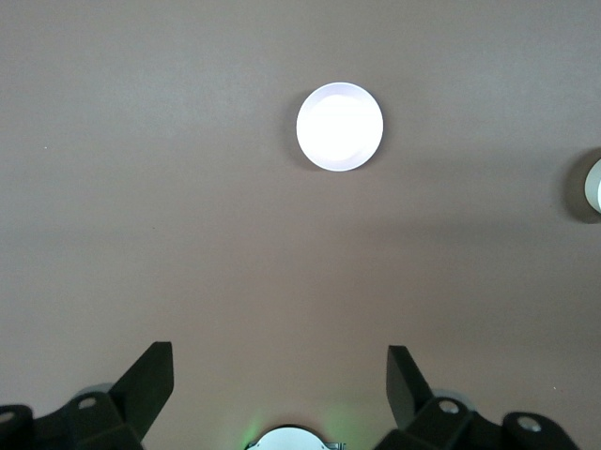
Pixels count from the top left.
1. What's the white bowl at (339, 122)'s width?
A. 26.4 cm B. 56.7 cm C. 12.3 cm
C. 12.3 cm
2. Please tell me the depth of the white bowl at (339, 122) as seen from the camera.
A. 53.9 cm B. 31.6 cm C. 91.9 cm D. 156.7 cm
A. 53.9 cm
